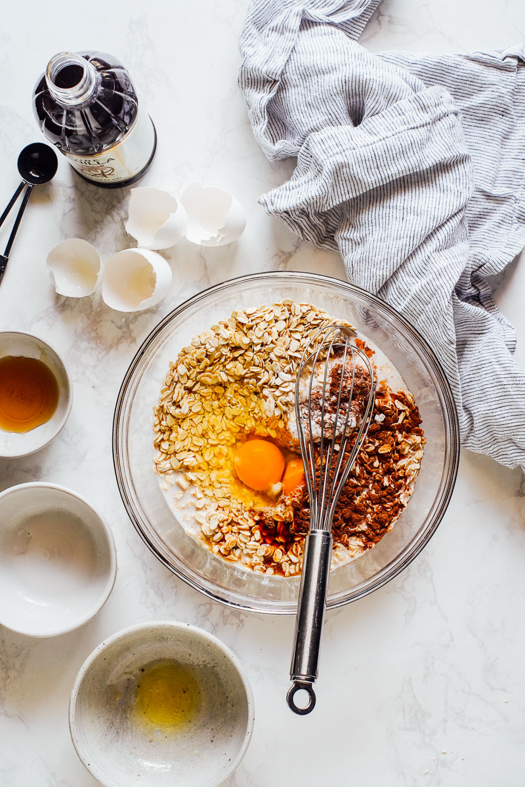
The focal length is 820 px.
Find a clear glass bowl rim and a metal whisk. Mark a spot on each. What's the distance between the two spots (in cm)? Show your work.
Clear glass bowl rim: pixel (429, 361), depth ≈ 54.0 cm
Metal whisk: pixel (324, 473), depth ≈ 52.4 cm
Difference in the image plane ≈ 10.1 cm
Depth difference = 54.0 - 52.4 = 1.6 cm
Total distance = sqrt(difference in the image plane^2 + depth difference^2) = sqrt(10.1^2 + 1.6^2) = 10.2 cm
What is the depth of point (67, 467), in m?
0.56
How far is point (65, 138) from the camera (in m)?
0.50
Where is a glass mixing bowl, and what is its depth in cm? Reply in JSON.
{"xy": [165, 519], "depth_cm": 55.0}
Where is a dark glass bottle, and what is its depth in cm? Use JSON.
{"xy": [94, 118], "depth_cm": 49.1}
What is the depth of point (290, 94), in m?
0.54
